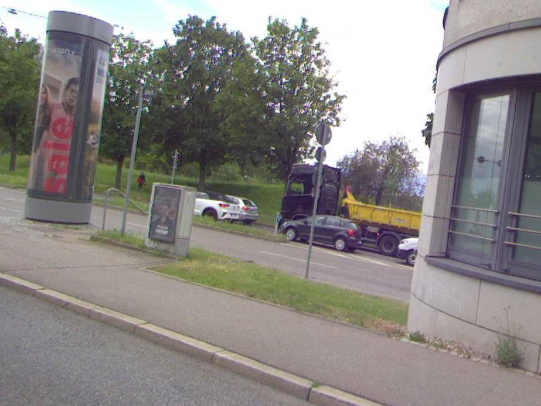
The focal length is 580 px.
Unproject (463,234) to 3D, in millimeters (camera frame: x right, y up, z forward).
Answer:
(2238, -352, 6462)

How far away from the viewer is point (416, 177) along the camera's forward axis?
39.8 metres

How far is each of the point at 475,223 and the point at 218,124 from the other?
35815mm

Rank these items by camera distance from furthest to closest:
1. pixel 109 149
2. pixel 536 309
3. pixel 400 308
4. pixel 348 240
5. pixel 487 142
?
pixel 109 149 > pixel 348 240 > pixel 400 308 > pixel 487 142 > pixel 536 309

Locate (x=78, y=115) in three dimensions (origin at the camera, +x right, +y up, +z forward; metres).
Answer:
(-4.45, 2.00, 14.75)

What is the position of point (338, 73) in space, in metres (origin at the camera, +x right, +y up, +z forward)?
(3.89, 7.09, 32.65)

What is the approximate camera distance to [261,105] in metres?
36.1

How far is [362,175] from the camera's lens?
127 feet

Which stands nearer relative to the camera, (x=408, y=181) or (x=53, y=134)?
(x=53, y=134)

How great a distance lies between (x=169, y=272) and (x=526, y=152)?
5350mm

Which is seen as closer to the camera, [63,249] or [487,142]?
[487,142]

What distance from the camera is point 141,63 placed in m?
39.2

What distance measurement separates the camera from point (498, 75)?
5.75 meters

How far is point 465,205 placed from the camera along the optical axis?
6840 millimetres

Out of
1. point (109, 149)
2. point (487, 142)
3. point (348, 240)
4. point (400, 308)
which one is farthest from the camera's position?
point (109, 149)

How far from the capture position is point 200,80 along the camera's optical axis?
1698 inches

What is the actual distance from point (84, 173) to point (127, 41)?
29.1 meters

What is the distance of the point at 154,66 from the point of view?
1707 inches

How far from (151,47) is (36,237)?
30328mm

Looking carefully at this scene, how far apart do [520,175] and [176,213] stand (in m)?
6.18

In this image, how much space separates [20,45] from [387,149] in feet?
93.0

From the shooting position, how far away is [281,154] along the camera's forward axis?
34.5 metres

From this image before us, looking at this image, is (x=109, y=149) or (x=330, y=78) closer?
(x=330, y=78)
